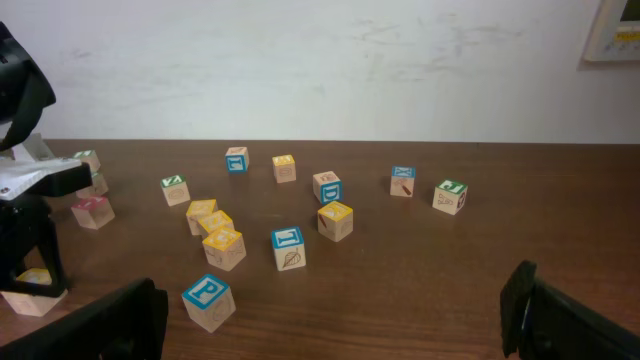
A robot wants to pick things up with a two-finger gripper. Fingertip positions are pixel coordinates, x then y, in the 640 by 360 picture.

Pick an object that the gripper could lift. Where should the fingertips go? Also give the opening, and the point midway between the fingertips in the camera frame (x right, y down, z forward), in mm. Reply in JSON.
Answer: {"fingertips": [[314, 240], [355, 217]], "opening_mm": 64, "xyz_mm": [22, 58, 379]}

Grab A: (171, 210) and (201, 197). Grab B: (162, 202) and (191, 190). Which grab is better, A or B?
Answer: B

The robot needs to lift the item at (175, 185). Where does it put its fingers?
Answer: [[151, 198], [203, 190]]

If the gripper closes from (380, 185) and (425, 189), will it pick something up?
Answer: Yes

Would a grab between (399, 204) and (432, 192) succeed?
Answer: No

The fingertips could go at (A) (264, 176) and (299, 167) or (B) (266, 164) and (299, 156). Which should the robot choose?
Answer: A

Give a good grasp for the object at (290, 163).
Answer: [[265, 184], [307, 169]]

